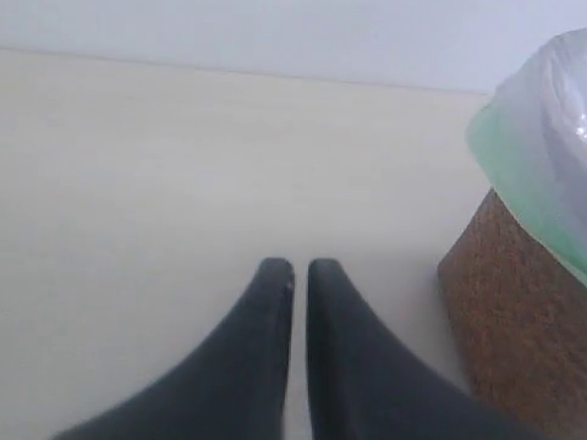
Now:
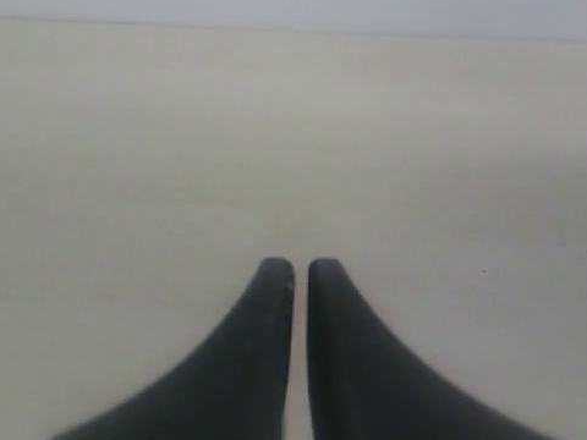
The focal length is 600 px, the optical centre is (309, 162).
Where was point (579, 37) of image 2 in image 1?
[326, 78]
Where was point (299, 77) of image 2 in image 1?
[25, 130]
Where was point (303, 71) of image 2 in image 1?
[32, 121]
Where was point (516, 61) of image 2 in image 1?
[265, 108]
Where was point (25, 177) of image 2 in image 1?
out of view
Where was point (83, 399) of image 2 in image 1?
out of view
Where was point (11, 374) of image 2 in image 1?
out of view
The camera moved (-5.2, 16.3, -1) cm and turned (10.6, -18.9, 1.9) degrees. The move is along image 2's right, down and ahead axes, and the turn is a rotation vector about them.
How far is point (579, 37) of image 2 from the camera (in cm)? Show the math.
Match in image 1: (326, 78)
Lens distortion: small
Without the rotation = (326, 78) rotated by (-10.6, 18.9, -1.9) degrees = (532, 185)
Disparity in y = 185 - 37 = 148 px
Pixels from centre = 185 - 162 = 23 px
Depth = (focal length * move down - pixels from centre * move ahead) / disparity = (600 * 16.3 - 23 * (-1)) / 148 = (9780 - (-23)) / 148 = 9803 / 148 = 66.2 cm
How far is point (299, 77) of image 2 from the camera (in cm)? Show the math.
Match in image 1: (25, 130)
Lens distortion: small
Without the rotation = (25, 130) rotated by (-10.6, 18.9, -1.9) degrees = (241, 246)
Disparity in y = 246 - 77 = 169 px
Pixels from centre = 246 - 162 = 84 px
Depth = (focal length * move down - pixels from centre * move ahead) / disparity = (600 * 16.3 - 84 * (-1)) / 169 = (9780 - (-84)) / 169 = 9864 / 169 = 58.4 cm
